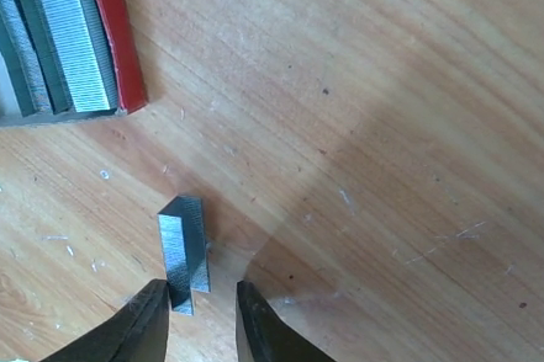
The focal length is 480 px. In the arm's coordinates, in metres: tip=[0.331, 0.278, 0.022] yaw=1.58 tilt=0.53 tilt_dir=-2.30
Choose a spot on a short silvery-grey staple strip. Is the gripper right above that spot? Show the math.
Short silvery-grey staple strip: at (183, 238)
Spot straight below the gripper: (205, 286)
Offset right in the picture ≈ -0.005 m
Offset up in the picture ≈ 0.020 m
Picture right, in the arm's axes = (cos(yaw), sin(yaw)) = (cos(1.58), sin(1.58)) = (-0.009, 1.000)
Picture up, in the arm's axes = (-sin(yaw), cos(yaw)) = (-1.000, -0.009)
Move = offset right · picture right + offset up · picture up = -0.005 · (-0.009, 1.000) + 0.020 · (-1.000, -0.009) = (-0.020, -0.005) m
New position = tip + move = (0.331, 0.278) + (-0.020, -0.005) = (0.311, 0.273) m
Length of the move = √((-0.020)² + (-0.005)²) = 0.021 m
Lined up (within 0.02 m)? 0.021 ≥ 0.02, so no
